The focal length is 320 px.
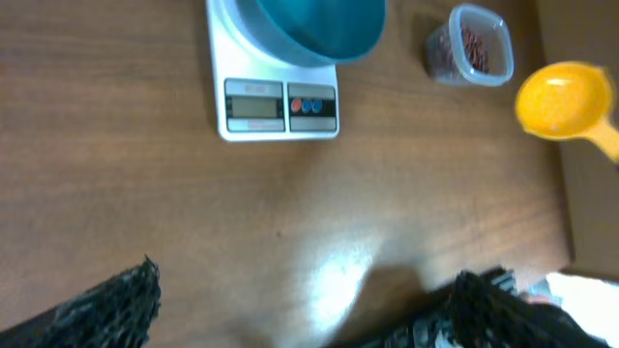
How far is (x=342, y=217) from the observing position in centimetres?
41.1

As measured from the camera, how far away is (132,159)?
0.943ft

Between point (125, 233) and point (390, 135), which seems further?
point (390, 135)

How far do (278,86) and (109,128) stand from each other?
0.171 m

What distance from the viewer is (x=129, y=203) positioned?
28.3cm

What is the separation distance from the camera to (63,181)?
0.259m

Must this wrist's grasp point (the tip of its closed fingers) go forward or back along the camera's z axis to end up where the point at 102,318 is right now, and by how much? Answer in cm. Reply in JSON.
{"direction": "back", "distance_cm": 2.6}

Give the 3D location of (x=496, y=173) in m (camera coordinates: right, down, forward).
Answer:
(0.374, -0.001, 0.626)

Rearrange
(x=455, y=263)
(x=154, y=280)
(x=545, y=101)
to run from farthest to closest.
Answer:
(x=455, y=263) → (x=545, y=101) → (x=154, y=280)

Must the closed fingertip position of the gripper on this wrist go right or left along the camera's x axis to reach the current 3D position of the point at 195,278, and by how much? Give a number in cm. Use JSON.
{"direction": "left", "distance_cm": 11.1}

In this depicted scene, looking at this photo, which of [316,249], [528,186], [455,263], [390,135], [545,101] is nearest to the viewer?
[545,101]

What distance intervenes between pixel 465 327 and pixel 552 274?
83.7cm

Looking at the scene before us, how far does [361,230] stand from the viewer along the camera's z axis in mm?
425

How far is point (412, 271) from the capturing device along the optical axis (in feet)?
1.546

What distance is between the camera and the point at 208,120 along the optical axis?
329 millimetres

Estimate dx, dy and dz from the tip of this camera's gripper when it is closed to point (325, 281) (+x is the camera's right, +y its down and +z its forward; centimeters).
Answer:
(2.0, 9.9, 29.2)

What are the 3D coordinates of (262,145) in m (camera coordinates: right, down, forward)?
(-0.054, -0.033, 0.359)

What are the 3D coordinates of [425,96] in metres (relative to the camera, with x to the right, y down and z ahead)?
(0.193, -0.131, 0.526)

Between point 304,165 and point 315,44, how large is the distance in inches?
5.58

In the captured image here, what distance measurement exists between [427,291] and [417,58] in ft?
1.244

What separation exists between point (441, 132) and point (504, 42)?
0.657 ft

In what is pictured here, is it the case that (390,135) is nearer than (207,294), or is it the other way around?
(207,294)

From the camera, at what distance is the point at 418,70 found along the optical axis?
523 mm

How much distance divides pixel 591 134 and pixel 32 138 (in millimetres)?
464

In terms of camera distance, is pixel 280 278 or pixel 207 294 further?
pixel 280 278

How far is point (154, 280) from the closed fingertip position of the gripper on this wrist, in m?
0.046

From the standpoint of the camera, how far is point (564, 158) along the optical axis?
804 millimetres
